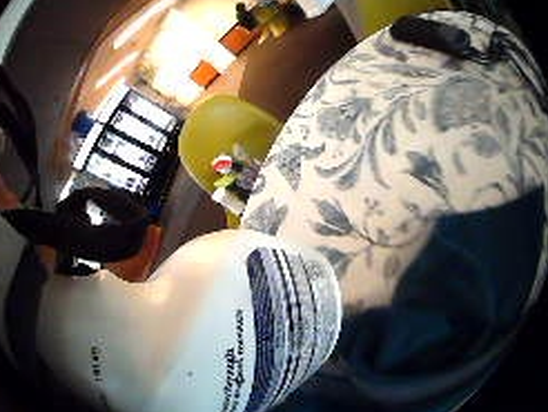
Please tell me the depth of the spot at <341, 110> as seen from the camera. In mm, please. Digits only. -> 218
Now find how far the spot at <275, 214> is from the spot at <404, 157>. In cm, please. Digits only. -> 17.7
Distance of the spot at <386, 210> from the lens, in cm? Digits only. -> 15.1
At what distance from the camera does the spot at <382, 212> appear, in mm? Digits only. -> 154
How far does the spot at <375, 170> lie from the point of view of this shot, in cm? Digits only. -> 16.8
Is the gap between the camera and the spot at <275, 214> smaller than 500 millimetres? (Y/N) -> Y
